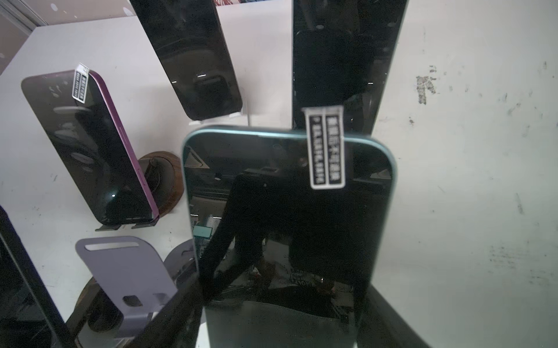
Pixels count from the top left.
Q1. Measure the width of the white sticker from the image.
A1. 1.1 cm wide.

